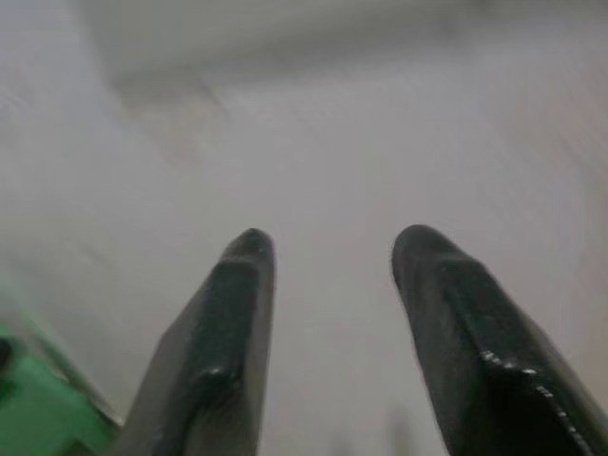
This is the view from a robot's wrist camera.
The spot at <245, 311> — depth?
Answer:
6.4 cm.
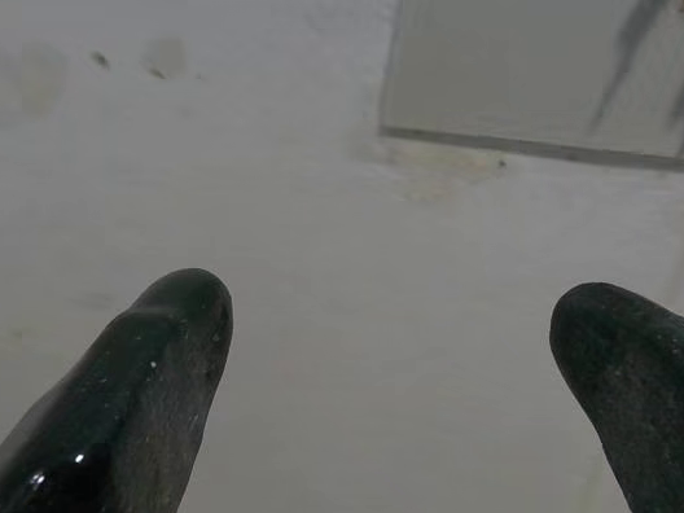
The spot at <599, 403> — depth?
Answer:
8.8 cm.
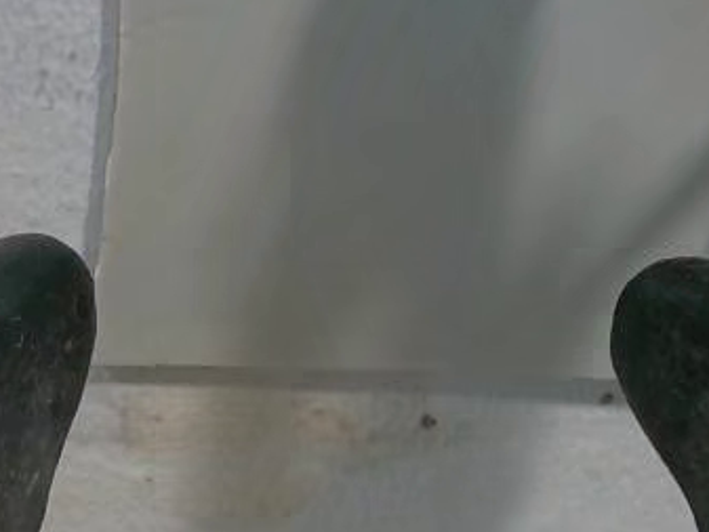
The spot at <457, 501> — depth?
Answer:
24.6 cm.
